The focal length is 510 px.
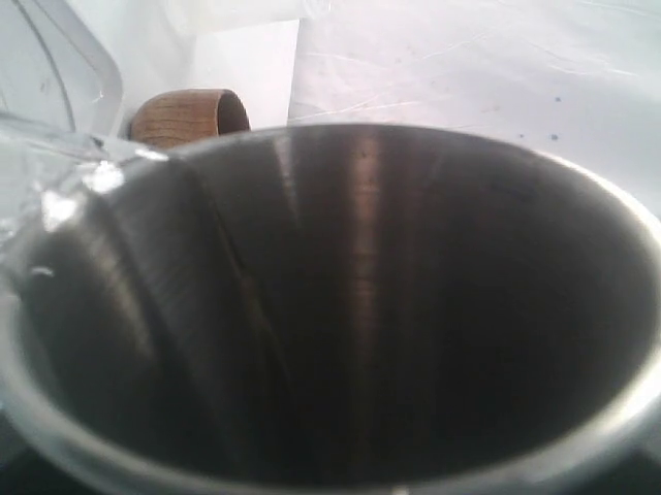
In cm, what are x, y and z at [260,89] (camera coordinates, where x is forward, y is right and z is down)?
(78.5, -10.5, -20.9)

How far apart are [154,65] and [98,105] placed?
11.7 centimetres

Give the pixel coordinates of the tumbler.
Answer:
[351,300]

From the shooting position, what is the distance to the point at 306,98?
0.967m

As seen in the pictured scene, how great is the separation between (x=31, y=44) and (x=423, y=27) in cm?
72.3

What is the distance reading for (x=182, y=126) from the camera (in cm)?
42.0

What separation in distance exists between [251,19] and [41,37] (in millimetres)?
255

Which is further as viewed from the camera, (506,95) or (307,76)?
(307,76)

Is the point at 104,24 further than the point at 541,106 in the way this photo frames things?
No

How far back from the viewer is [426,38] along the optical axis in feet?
2.980

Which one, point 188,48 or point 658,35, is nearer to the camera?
point 188,48

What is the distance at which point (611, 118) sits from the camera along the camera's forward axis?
73.9 centimetres

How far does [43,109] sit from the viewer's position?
344mm

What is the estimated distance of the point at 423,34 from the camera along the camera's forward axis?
91.3 centimetres

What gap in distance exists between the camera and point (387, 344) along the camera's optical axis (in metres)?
0.167

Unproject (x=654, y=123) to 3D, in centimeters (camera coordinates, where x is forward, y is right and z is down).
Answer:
(71.6, 45.3, -14.2)

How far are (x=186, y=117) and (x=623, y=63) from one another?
2.169 ft

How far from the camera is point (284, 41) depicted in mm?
946
